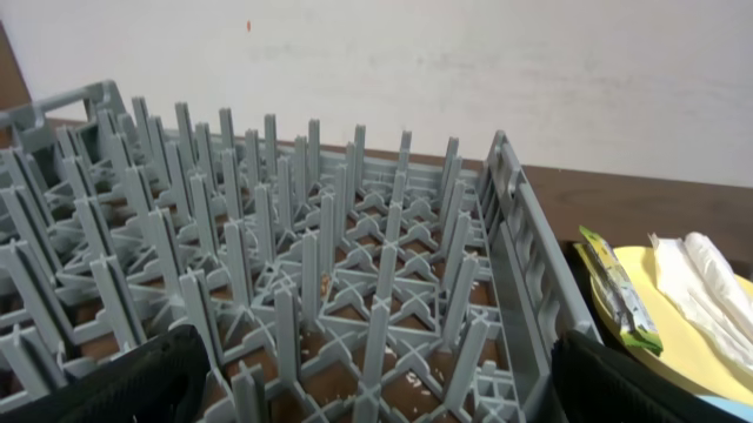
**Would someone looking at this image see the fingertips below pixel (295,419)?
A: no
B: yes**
A: no

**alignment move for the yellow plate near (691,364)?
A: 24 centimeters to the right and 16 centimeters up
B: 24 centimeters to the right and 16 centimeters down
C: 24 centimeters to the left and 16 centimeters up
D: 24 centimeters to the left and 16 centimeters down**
B: 24 centimeters to the right and 16 centimeters down

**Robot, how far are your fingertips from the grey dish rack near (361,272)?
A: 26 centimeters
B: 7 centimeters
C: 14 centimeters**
A: 26 centimeters

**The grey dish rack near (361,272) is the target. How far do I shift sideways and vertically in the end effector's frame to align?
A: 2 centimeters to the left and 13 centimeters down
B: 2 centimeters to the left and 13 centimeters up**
A: 2 centimeters to the left and 13 centimeters down

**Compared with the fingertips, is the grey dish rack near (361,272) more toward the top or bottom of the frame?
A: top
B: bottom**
A: top

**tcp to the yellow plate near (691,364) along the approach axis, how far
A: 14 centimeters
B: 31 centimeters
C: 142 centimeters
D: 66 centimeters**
A: 14 centimeters

